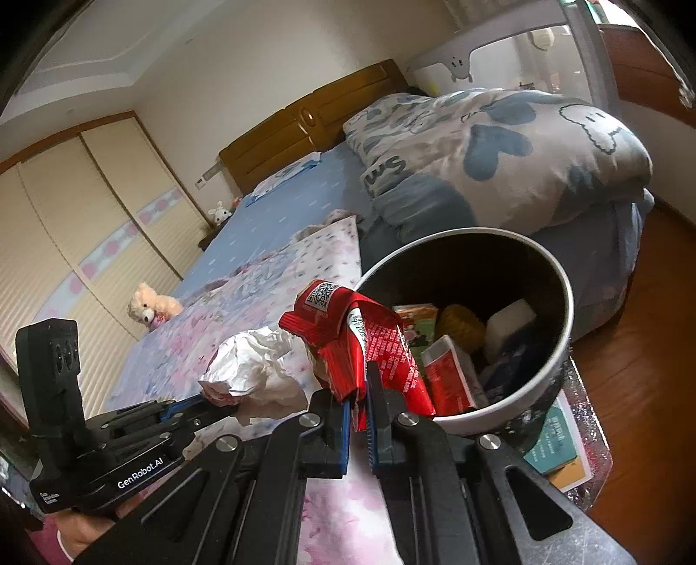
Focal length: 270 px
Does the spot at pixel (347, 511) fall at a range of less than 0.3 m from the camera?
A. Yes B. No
A
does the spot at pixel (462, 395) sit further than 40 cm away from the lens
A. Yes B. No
B
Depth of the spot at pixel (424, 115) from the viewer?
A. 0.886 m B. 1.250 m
A
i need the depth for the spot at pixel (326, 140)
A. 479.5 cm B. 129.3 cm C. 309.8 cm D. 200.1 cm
D
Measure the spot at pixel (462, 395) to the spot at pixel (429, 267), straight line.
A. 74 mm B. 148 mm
B
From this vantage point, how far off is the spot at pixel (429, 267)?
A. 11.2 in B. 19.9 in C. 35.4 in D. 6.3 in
A
